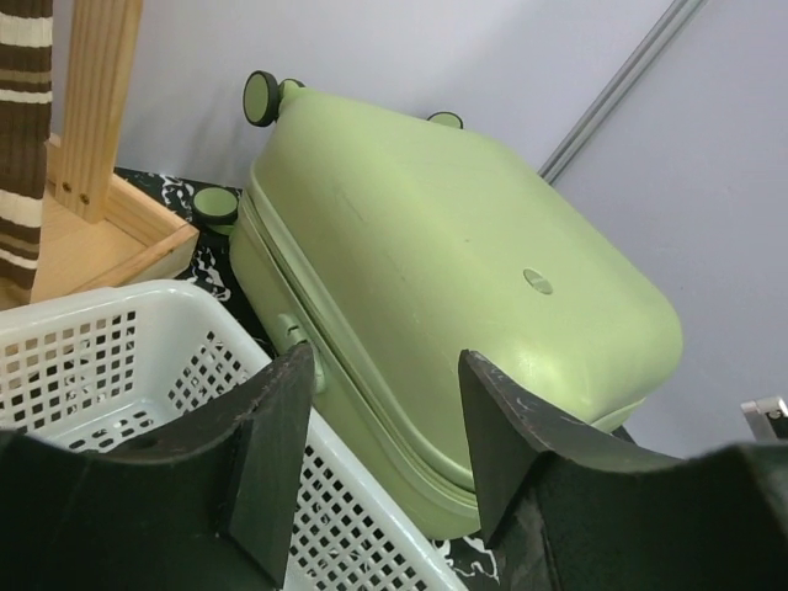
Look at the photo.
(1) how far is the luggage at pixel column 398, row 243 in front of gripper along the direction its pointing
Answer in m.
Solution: around 0.194 m
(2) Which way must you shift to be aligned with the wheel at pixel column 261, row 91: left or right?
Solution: left
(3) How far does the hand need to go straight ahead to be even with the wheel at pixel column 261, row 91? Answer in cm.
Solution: around 40.5 cm
